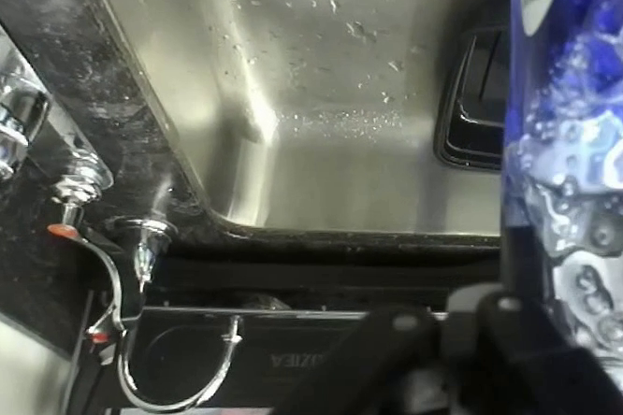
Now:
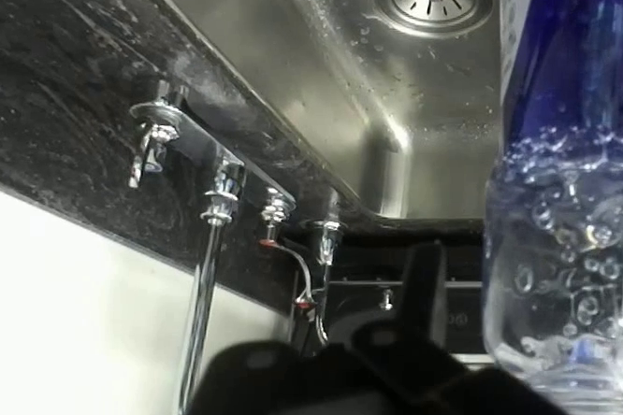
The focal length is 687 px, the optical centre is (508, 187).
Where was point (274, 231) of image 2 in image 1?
[75, 214]
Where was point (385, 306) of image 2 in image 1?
[233, 337]
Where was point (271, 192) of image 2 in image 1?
[77, 155]
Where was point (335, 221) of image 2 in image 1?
[161, 222]
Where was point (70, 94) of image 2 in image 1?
out of view
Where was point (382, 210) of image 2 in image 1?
[230, 213]
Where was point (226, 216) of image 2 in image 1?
[4, 166]
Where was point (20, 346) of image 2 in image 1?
out of view
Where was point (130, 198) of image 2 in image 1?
out of view
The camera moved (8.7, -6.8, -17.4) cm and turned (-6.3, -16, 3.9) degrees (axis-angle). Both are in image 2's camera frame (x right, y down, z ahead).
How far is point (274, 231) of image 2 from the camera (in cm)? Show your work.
Match in image 1: (75, 214)
Lens distortion: small
With the camera's turn undone = (75, 214) rotated by (6.3, 16, -3.9) degrees = (308, 159)
Disparity in y = 159 − 231 = -72 px
Pixels from centre = 159 − 187 = -28 px
Depth = (focal length × move down − pixels from centre × move ahead) ÷ disparity = (687 × (-6.8) − (-28) × (-17.4)) ÷ (-72) = (-4671.6 − 487.2) ÷ (-72) = -5158.8 ÷ (-72) = 71.7 cm
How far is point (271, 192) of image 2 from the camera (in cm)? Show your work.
Match in image 1: (77, 155)
Lens distortion: small
With the camera's turn undone = (77, 155) rotated by (6.3, 16, -3.9) degrees = (304, 107)
Disparity in y = 107 − 192 = -85 px
Pixels from centre = 107 − 187 = -80 px
Depth = (focal length × move down − pixels from centre × move ahead) ÷ disparity = (687 × (-6.8) − (-80) × (-17.4)) ÷ (-85) = (-4671.6 − 1392) ÷ (-85) = -6063.6 ÷ (-85) = 71.3 cm
